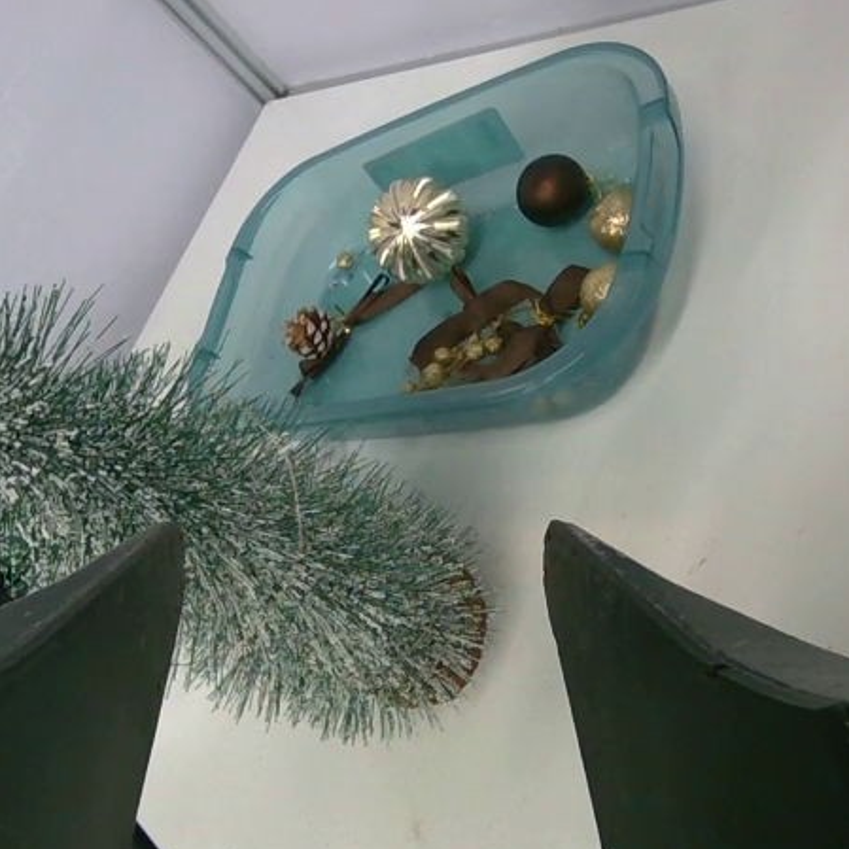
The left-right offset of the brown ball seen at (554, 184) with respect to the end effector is 12.4 centimetres right.
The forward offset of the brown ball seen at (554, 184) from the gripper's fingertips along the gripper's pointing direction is 36.2 centimetres.
